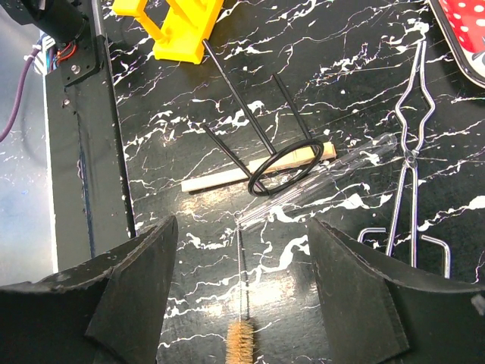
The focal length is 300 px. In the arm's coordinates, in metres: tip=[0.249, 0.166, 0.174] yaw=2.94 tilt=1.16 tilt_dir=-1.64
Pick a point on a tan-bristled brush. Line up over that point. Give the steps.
Tan-bristled brush: pixel (239, 345)
Where the gripper would land: (294, 245)
Gap right in the image ≈ -0.055 m
Gap up in the image ≈ -0.093 m
Image right, in the arm's axes = (cos(yaw), sin(yaw)) = (cos(2.94), sin(2.94)) = (-0.980, 0.200)
Image up, in the arm's axes = (-sin(yaw), cos(yaw)) = (-0.200, -0.980)
Move = gap right × image right + gap up × image up = -0.055 × (-0.980, 0.200) + (-0.093) × (-0.200, -0.980) = (0.072, 0.080) m
Target = tip + move = (0.249, 0.166) + (0.072, 0.080) = (0.321, 0.246) m
Distance to move = √(0.072² + 0.080²) = 0.108 m
Lined up already (within 0.02 m)? 0.108 ≥ 0.02, so no
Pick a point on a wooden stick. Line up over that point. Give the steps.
Wooden stick: pixel (300, 157)
Where the gripper would land: (294, 245)
Gap right in the image ≈ 0.014 m
Gap up in the image ≈ 0.087 m
Image right, in the arm's axes = (cos(yaw), sin(yaw)) = (cos(2.94), sin(2.94)) = (-0.980, 0.200)
Image up, in the arm's axes = (-sin(yaw), cos(yaw)) = (-0.200, -0.980)
Move = gap right × image right + gap up × image up = 0.014 × (-0.980, 0.200) + 0.087 × (-0.200, -0.980) = (-0.031, -0.082) m
Target = tip + move = (0.249, 0.166) + (-0.031, -0.082) = (0.218, 0.084) m
Distance to move = √((-0.031)² + (-0.082)²) = 0.088 m
Lined up already (within 0.02 m)? 0.088 ≥ 0.02, so no
